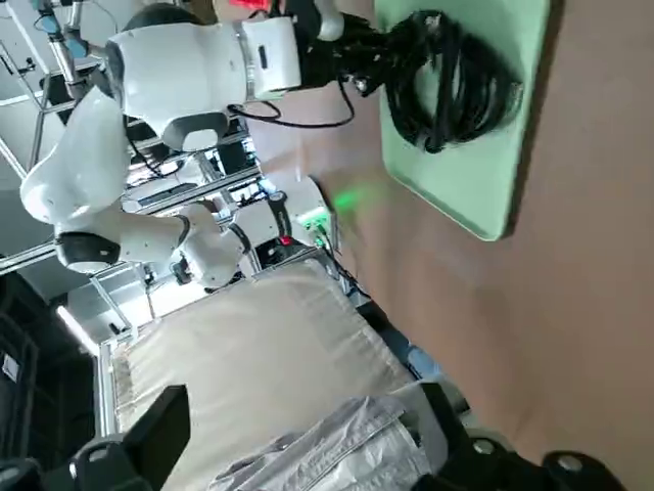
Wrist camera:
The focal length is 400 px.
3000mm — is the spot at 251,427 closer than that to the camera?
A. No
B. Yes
B.
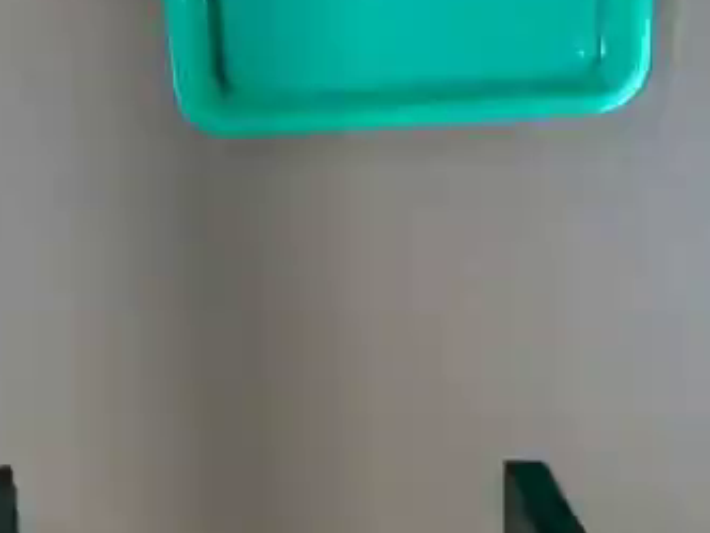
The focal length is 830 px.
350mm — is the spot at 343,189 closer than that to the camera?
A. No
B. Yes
A.
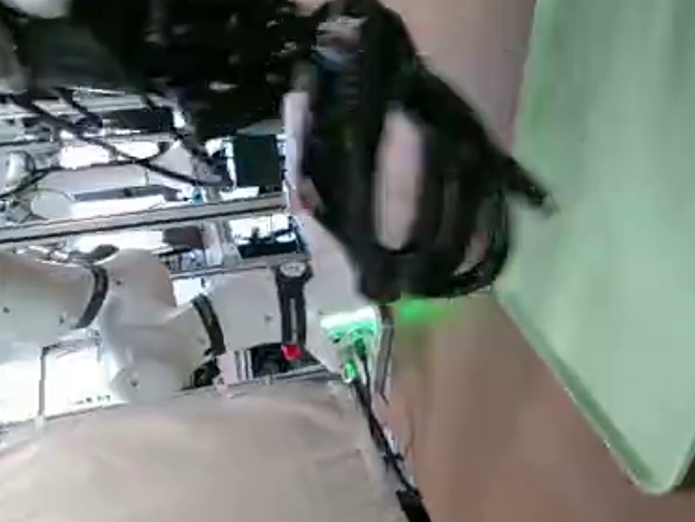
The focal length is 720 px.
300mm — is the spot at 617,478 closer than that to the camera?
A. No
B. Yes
A.
